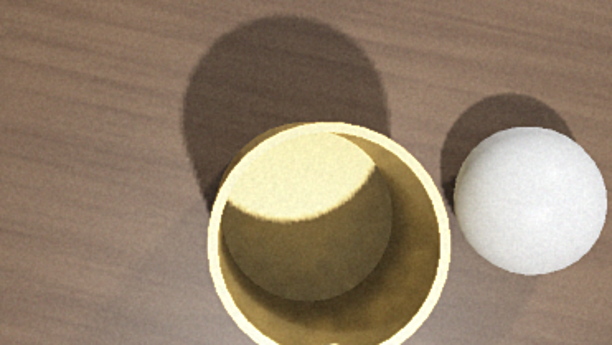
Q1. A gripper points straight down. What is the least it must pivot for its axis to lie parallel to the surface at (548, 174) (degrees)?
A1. 66 degrees.

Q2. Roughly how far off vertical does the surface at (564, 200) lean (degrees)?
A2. 79 degrees.

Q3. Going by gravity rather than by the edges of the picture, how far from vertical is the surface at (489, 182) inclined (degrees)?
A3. 40 degrees.

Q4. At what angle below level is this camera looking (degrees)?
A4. 85 degrees.

